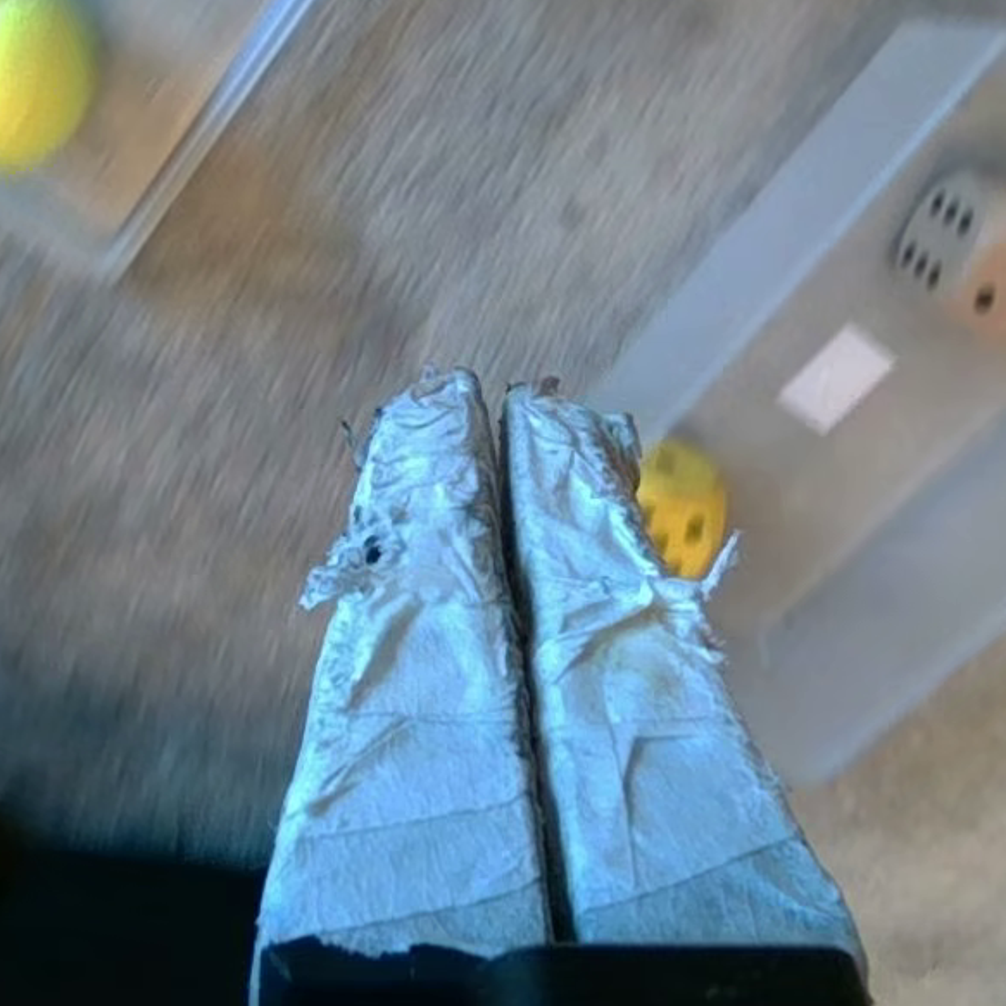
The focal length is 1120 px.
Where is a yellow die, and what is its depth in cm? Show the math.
Pixel: (679, 480)
Opposite edges: (665, 440), (704, 573)
Apparent span = √((704 - 665)² + (573 - 440)²) = 139 px
Physical span ≈ 5.6 cm
Distance from the camera = focal length × physical span / apparent span = 1120 × 5.6 / 139 = 45.1 cm
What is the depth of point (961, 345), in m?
0.46
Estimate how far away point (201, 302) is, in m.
0.44
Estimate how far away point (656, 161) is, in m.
0.42
